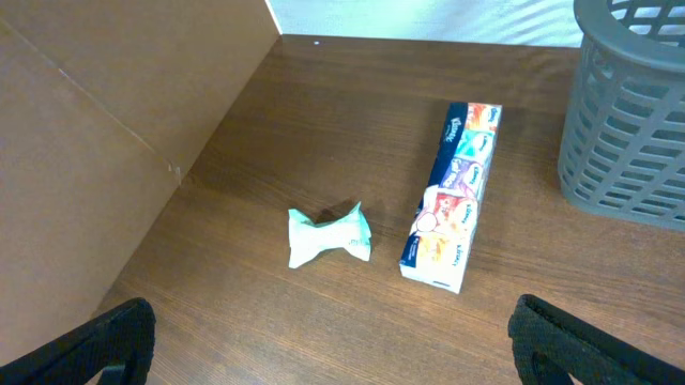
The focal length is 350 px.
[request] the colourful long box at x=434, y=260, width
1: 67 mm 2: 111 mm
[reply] 1
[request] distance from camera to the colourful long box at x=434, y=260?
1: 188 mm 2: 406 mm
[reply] 2
